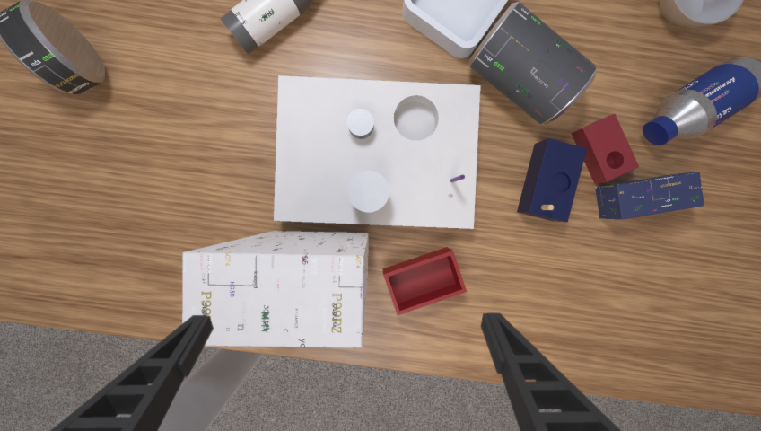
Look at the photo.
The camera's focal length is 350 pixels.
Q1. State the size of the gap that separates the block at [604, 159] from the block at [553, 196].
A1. 11 millimeters

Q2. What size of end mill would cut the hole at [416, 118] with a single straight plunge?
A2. 49 millimeters

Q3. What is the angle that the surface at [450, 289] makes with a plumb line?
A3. 3 deg

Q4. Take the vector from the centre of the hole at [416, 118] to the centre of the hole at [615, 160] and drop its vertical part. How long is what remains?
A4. 229 millimeters

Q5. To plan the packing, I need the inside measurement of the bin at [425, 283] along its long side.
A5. 73 millimeters

